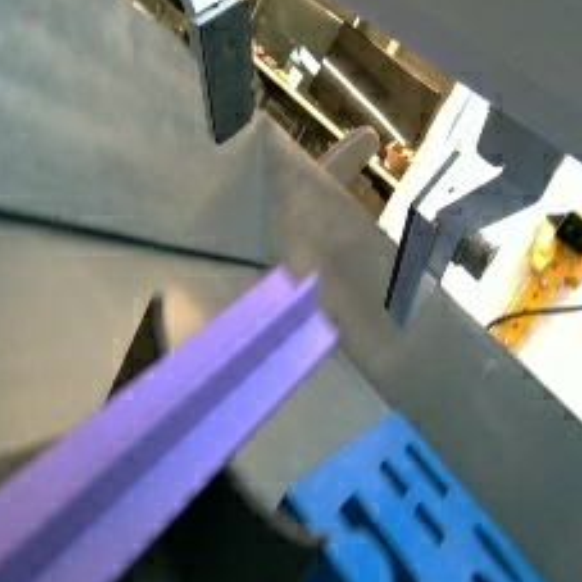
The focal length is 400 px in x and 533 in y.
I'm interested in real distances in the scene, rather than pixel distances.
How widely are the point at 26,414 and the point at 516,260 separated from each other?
24.03 inches

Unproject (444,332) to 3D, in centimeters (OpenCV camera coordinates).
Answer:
(21.2, 4.2, 55.2)

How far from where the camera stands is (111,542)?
13.1 cm

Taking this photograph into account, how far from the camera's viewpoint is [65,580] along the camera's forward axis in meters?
0.123

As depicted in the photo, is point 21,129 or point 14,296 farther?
point 21,129

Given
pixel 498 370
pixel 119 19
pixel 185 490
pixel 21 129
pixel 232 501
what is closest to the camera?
pixel 185 490

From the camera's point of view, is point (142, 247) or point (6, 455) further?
point (142, 247)

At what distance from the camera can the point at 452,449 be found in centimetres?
52.7

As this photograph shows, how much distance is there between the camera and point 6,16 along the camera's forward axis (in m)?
0.309

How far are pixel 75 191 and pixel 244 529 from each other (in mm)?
281

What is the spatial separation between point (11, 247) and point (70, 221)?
2.45 inches

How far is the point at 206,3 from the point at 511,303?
1.880 feet

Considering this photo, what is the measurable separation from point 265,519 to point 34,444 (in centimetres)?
11.7

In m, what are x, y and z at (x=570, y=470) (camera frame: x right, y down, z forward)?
(0.335, 0.161, 0.480)

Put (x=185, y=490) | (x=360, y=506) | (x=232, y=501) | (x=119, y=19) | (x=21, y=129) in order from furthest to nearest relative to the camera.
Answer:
(x=119, y=19) > (x=21, y=129) > (x=360, y=506) > (x=232, y=501) > (x=185, y=490)

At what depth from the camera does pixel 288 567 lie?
0.535 ft

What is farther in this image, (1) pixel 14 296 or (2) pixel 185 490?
(1) pixel 14 296

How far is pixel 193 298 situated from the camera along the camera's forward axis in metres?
0.410

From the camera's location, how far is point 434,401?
1.782 feet

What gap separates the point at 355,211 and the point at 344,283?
86 mm

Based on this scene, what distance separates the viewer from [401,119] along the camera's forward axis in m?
4.125

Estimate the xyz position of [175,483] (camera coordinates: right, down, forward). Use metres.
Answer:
(-0.042, 0.052, 0.145)

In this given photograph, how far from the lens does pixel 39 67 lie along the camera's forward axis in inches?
12.94
